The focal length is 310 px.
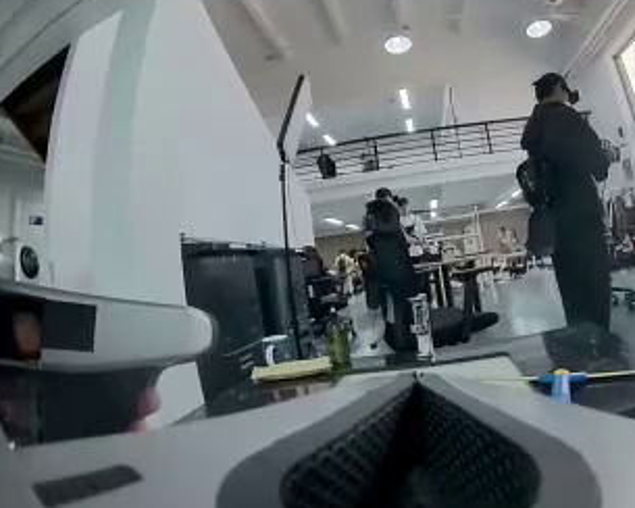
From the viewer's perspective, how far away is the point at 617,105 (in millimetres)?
3873

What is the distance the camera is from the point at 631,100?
142.91 inches

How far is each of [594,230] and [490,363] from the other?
119.1 cm

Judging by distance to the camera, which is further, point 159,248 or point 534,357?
point 159,248

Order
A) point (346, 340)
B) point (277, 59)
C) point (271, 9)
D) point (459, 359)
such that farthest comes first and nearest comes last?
point (277, 59) → point (271, 9) → point (346, 340) → point (459, 359)

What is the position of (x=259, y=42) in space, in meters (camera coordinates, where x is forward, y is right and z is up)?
(6.373, -1.538, 4.605)

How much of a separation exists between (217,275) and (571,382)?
152.3 cm

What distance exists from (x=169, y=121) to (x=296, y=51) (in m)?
6.67

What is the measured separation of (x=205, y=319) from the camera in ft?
0.49

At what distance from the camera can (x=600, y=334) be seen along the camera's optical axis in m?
0.58

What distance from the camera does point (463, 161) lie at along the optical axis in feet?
20.01

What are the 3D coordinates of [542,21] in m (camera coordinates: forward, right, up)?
(3.927, 3.900, 4.419)

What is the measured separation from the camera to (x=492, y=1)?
14.657ft

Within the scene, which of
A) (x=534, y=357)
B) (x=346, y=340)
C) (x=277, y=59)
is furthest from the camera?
(x=277, y=59)

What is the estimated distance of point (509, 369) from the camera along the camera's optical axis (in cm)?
59.5

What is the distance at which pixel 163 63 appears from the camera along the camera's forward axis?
45.60 inches

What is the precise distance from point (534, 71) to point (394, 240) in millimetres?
7282

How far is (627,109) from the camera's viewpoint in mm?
3714

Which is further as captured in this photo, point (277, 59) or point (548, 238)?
point (277, 59)

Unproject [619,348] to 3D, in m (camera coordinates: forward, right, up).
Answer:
(0.468, 0.634, -0.230)

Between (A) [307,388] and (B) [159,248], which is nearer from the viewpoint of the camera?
(A) [307,388]

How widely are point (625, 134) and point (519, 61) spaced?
10.011 ft

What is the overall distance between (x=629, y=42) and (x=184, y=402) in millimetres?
7764
